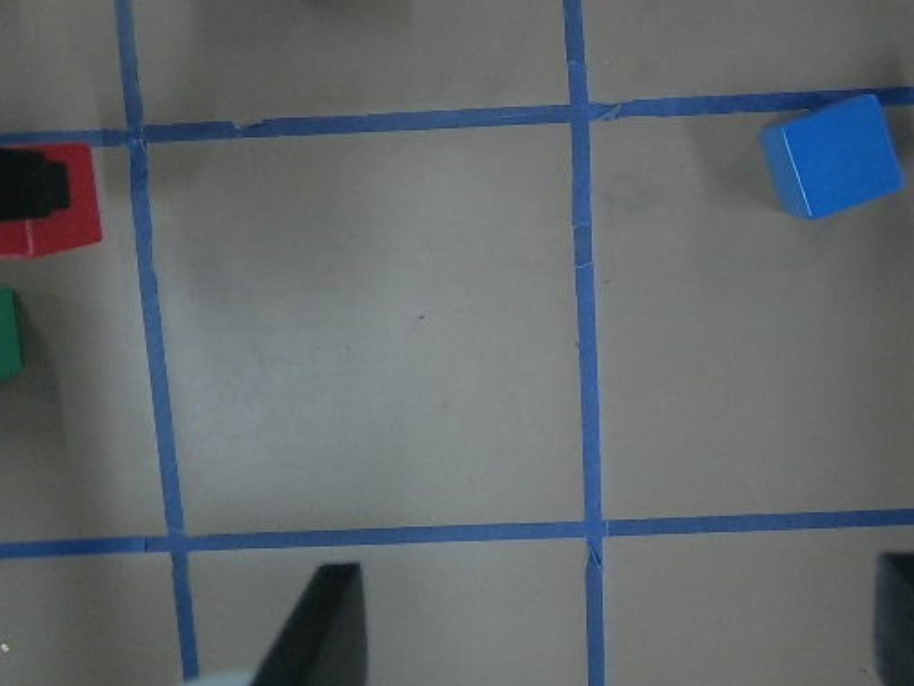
- If a tool must reach the blue block @ column 831, row 160 from the side facing the red block @ column 75, row 227, is that right or left, from the camera's view?
= left
- If the red block @ column 75, row 227 should be pushed toward the blue block @ column 831, row 160, do the fingers go on its left or right side in the camera image?
= left
